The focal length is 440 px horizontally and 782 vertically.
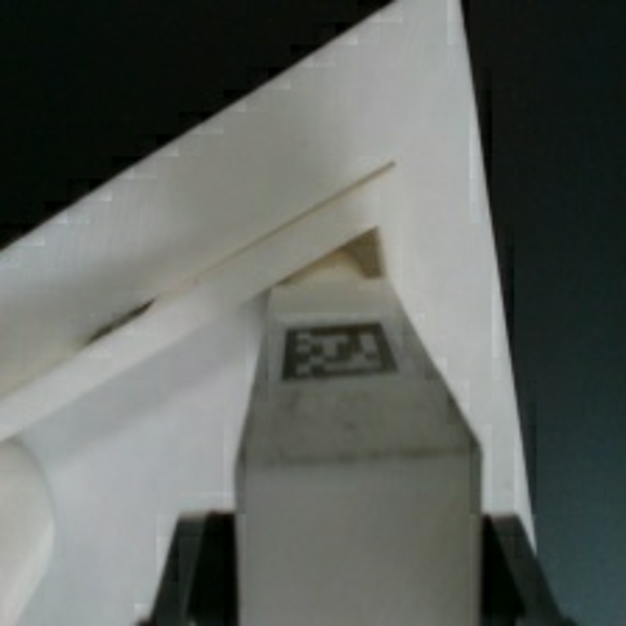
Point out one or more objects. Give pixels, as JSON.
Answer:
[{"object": "leg", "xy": [347, 448]}]

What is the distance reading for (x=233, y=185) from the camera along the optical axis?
0.114 meters

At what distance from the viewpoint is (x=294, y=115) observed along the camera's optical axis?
0.110m

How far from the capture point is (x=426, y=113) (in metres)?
0.108

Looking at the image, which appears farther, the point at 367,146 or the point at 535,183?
the point at 535,183

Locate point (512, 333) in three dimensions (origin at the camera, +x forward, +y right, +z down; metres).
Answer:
(0.140, 0.062, 0.005)

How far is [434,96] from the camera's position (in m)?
0.107

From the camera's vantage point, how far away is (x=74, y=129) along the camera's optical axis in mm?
141

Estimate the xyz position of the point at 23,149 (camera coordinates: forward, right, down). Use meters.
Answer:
(0.143, -0.095, -0.029)

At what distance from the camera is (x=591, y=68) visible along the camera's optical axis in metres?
0.127

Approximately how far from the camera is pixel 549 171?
13.2cm

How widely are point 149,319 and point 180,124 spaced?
3.8cm

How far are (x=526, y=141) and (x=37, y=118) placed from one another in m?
0.152

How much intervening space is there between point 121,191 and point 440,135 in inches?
3.24

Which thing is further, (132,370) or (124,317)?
(132,370)

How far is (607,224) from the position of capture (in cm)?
13.3

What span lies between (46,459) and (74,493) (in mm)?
12

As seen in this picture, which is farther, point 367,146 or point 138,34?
point 138,34
